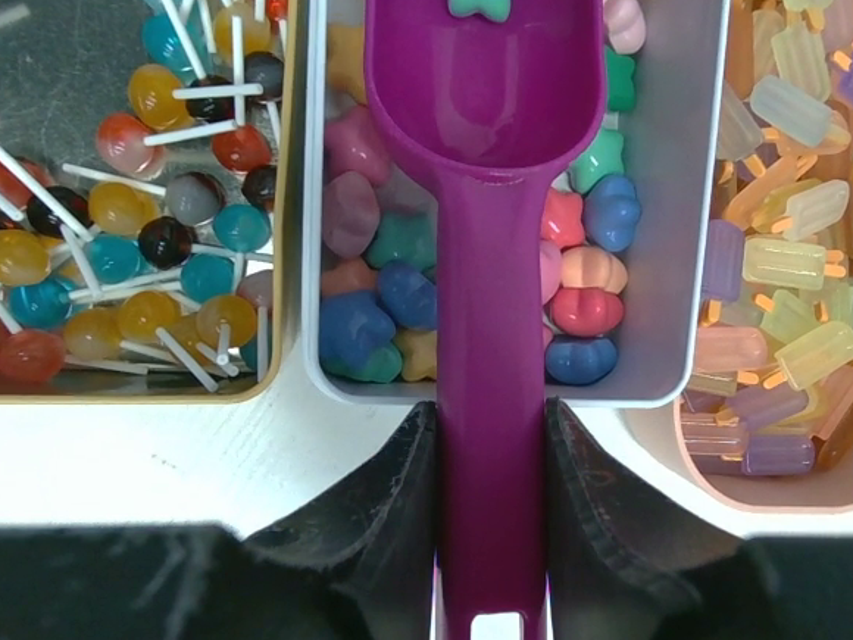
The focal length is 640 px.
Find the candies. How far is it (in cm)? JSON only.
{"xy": [581, 261], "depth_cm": 19.1}
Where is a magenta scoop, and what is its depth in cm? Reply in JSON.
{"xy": [486, 99], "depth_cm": 14.0}
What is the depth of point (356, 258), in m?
0.172
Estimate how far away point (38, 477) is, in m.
0.181
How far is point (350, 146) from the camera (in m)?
0.160
